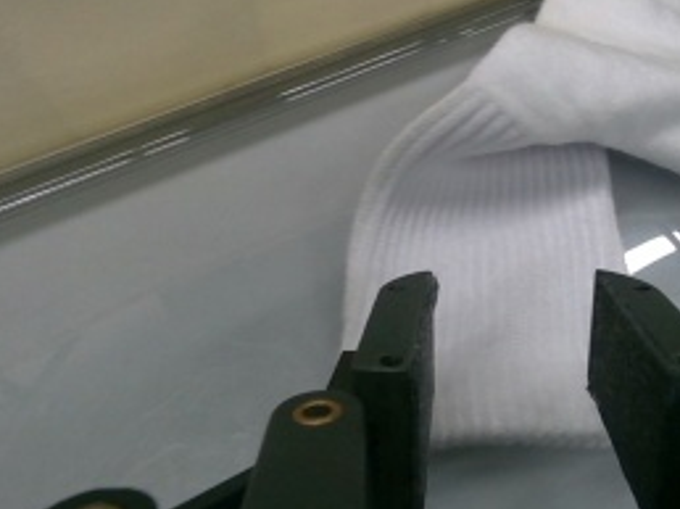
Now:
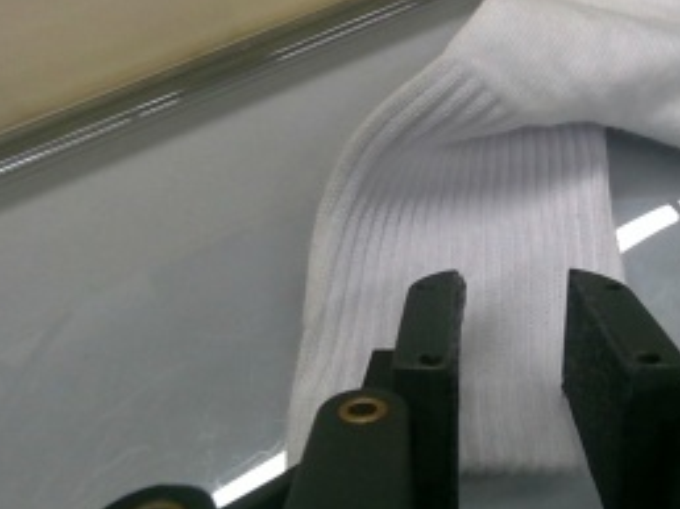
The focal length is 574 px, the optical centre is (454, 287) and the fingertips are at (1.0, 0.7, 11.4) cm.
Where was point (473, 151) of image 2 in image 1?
[489, 166]
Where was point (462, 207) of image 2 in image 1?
[481, 214]
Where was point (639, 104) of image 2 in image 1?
[637, 129]
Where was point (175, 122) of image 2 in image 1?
[205, 149]
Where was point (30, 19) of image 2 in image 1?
[90, 55]
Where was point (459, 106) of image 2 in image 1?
[479, 127]
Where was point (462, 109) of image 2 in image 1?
[481, 129]
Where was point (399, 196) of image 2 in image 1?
[424, 205]
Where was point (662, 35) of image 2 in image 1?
[660, 70]
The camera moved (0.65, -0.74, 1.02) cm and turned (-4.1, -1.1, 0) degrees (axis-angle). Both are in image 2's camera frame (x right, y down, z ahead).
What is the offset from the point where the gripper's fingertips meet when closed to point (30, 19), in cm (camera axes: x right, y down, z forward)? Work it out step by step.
Match in image 1: (90, 55)
Lens distortion: small
Corrected for the turn = (90, 55) rotated by (4.1, 1.1, 0) degrees = (94, 9)
Disparity in x = 94 - 30 = 64 px
Pixels from centre = 94 - 454 = -360 px
Depth = (focal length * move right - pixels from centre * move ahead) / disparity = (574 * 0.65 - (-360) * 1.02) / 64 = (373.1 - (-367.2)) / 64 = 740.3 / 64 = 11.6 cm
Right of the camera ~ -8.7 cm
Down from the camera ~ -5.5 cm
Offset = (right, down, depth) - fingertips = (-8.7, -5.5, 11.6) - (1.0, 0.7, 11.4) = (-9.7, -6.2, 0.2) cm
If I closed now, would that point be between the fingertips? no
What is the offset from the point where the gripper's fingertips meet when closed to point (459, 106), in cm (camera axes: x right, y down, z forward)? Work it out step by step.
Match in image 1: (479, 127)
Lens distortion: small
Corrected for the turn = (479, 127) rotated by (4.1, 1.1, 0) degrees = (491, 82)
Disparity in x = 491 - 459 = 32 px
Pixels from centre = 491 - 454 = 37 px
Depth = (focal length * move right - pixels from centre * move ahead) / disparity = (574 * 0.65 - 37 * 1.02) / 32 = (373.1 - 37.74) / 32 = 335.36 / 32 = 10.5 cm
Right of the camera = (x - centre x) * depth / focal length = (459 - 454) * 10.5 / 574 = 0.1 cm
Down from the camera = (y - centre y) * depth / focal length = (106 - 287) * 10.5 / 574 = -3.3 cm
Offset = (right, down, depth) - fingertips = (0.1, -3.3, 10.5) - (1.0, 0.7, 11.4) = (-0.9, -4.0, -0.9) cm
If I closed now, would that point be between the fingertips? no
